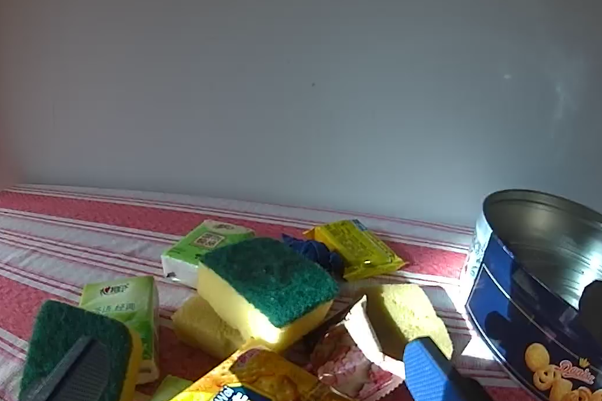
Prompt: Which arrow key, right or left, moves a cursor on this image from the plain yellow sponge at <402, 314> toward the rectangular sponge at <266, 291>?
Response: Left.

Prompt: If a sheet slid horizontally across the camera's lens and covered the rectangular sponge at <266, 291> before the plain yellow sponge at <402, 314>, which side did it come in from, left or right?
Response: Left.

